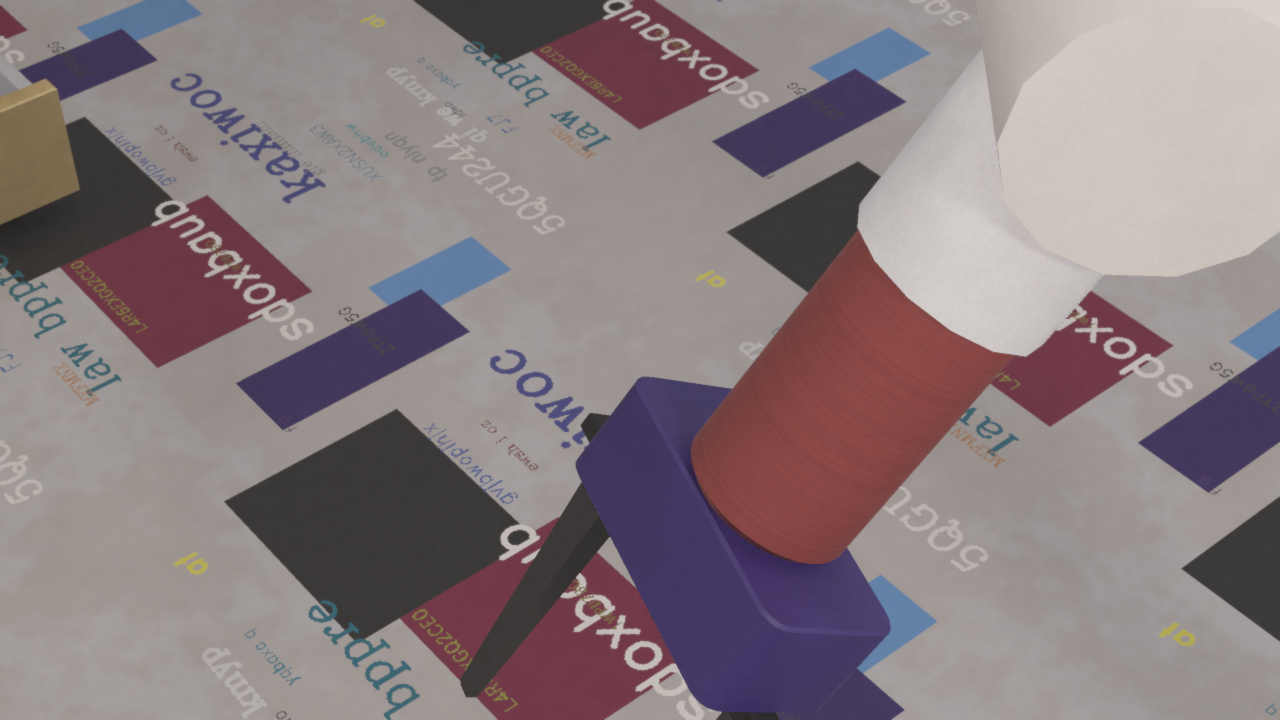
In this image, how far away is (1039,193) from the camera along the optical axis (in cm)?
44.3

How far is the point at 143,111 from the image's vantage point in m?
1.24

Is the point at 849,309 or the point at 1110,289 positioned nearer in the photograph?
the point at 849,309

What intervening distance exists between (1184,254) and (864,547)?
0.55m

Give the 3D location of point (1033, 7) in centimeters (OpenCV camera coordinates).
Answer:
(8.1, -7.3, 43.7)

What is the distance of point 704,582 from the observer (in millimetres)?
514

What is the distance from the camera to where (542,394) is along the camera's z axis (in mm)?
1063

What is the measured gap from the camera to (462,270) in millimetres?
1133

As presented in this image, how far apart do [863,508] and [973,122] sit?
0.335 feet

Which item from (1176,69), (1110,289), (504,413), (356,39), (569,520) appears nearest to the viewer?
(1176,69)

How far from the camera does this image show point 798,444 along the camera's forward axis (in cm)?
49.9

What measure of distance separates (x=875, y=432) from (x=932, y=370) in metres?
0.02

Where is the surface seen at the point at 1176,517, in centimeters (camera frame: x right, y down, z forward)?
(25.3, 7.4, 100.1)

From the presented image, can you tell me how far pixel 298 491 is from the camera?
1.01m

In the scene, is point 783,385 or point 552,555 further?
point 552,555

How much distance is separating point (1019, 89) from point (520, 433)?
2.089 ft

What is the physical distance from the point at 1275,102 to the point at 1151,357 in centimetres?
67.3

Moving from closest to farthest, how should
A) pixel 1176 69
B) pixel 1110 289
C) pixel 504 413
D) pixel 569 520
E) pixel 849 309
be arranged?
1. pixel 1176 69
2. pixel 849 309
3. pixel 569 520
4. pixel 504 413
5. pixel 1110 289

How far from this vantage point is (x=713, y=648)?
509 millimetres

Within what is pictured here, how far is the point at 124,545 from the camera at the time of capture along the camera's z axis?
3.240ft

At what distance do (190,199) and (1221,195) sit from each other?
2.711 feet

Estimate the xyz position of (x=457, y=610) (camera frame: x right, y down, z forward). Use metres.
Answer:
(-0.083, 0.113, 0.959)
